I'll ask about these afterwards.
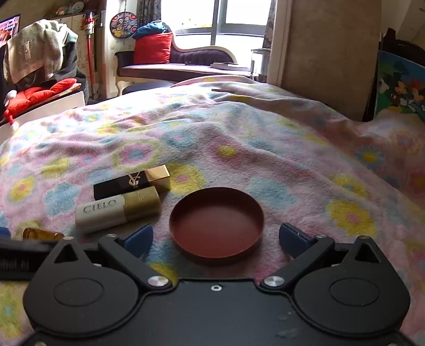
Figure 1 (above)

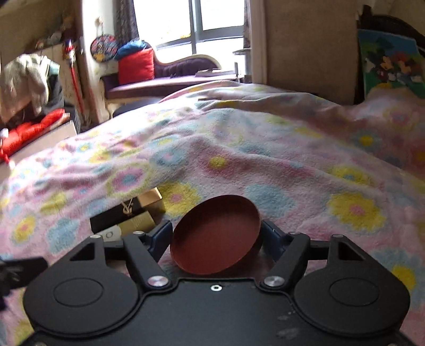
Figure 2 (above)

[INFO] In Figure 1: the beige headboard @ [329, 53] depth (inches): 19.9
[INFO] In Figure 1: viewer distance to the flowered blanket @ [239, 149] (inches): 9.7
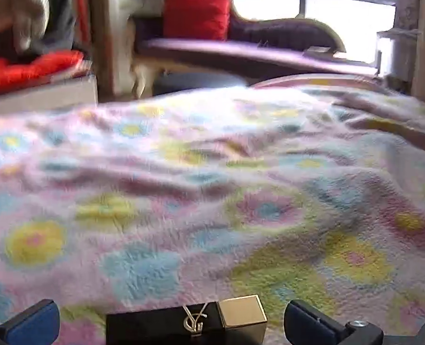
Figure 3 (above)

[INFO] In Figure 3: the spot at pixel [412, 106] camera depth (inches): 25.4
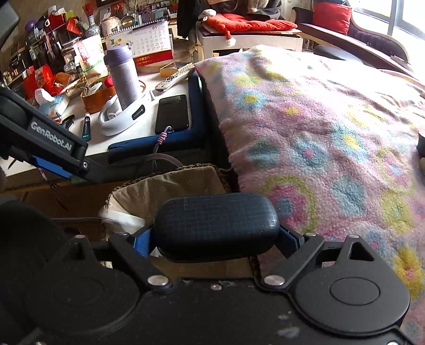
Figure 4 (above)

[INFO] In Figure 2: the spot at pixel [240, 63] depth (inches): 39.9
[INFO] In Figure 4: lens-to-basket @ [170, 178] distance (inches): 11.7
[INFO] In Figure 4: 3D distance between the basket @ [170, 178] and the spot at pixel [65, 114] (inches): 23.0
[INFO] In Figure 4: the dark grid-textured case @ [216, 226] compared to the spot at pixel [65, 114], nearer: dark grid-textured case @ [216, 226]
